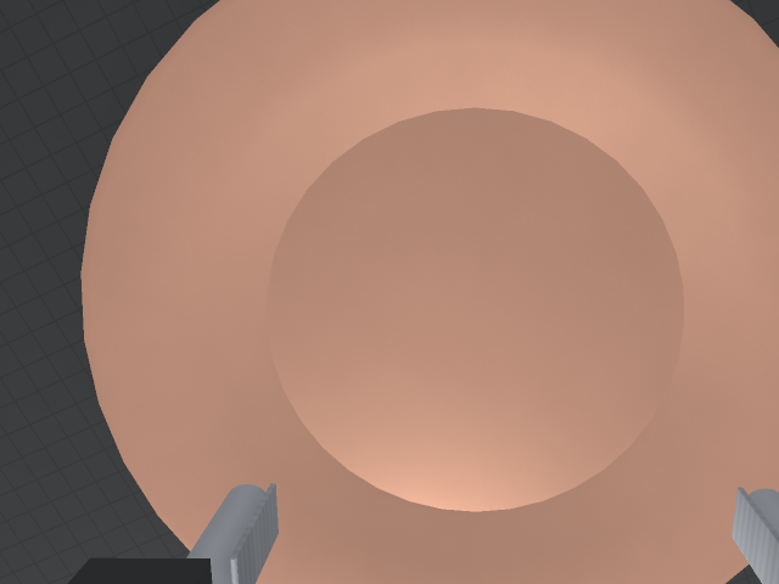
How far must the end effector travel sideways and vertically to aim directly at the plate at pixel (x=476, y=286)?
Left by 0.5 centimetres, up by 2.5 centimetres
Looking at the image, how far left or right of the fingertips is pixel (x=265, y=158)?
Left by 7.4 centimetres
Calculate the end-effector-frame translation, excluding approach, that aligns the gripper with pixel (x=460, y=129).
Left by 1.0 centimetres, up by 7.8 centimetres
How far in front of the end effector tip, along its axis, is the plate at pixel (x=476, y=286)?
~10.1 centimetres
